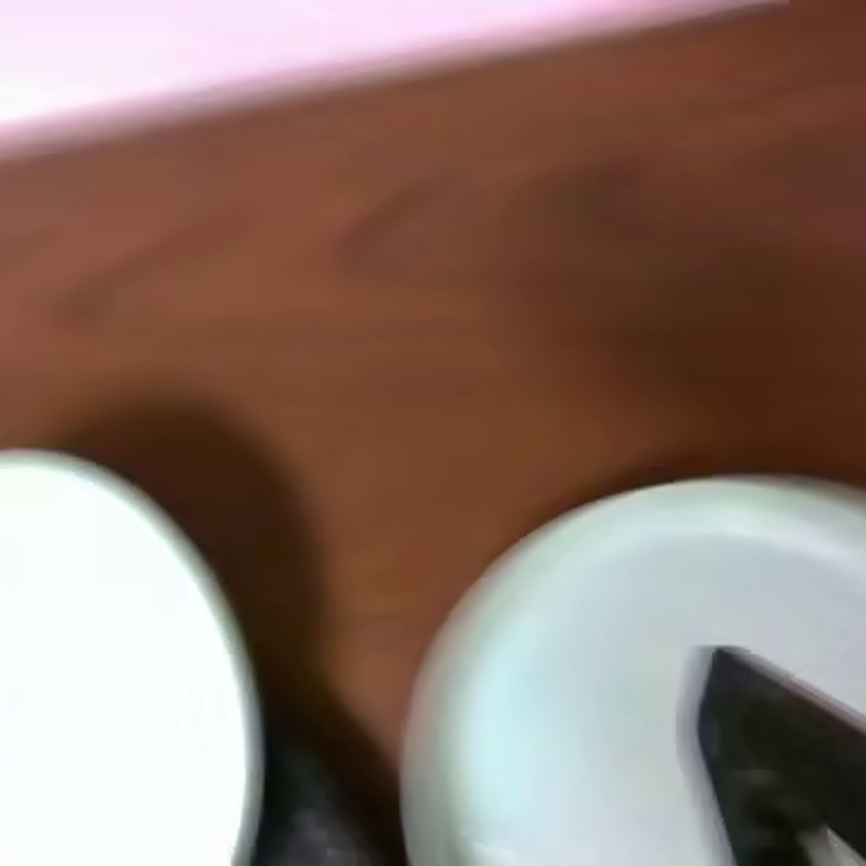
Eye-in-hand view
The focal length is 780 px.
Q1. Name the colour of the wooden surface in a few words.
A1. Reddish brown

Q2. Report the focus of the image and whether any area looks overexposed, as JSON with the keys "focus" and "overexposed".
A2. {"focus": "blurry", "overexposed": true}

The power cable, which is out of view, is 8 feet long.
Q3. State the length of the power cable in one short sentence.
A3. The power cable is 8 feet long.

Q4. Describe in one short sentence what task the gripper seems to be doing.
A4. The gripper seems to be reaching toward round, pale dishes, perhaps to pick one up or move it.

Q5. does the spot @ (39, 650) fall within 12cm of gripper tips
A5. no

